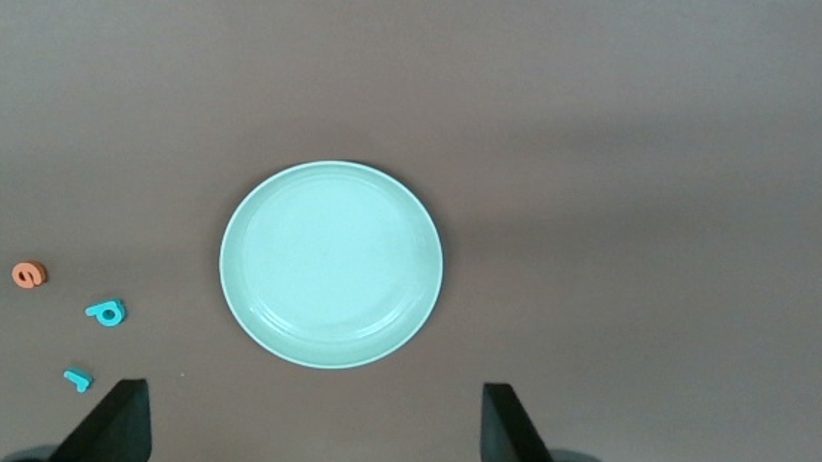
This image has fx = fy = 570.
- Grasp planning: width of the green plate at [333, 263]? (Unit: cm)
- 19.9cm
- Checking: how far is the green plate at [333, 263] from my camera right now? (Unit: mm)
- 524mm
